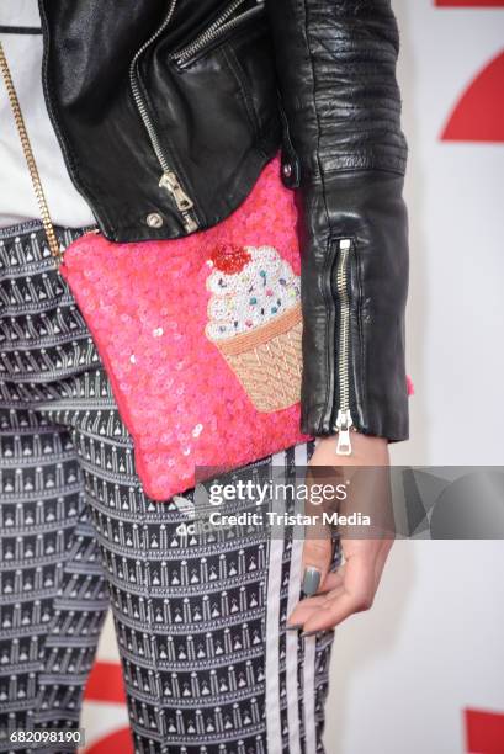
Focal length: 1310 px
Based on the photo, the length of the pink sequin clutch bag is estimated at 28cm.
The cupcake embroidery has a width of 8cm.
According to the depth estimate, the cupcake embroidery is 111cm from the camera.
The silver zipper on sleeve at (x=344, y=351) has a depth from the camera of 107cm.
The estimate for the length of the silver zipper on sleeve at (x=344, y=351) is 18cm.
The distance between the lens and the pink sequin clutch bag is 109cm.
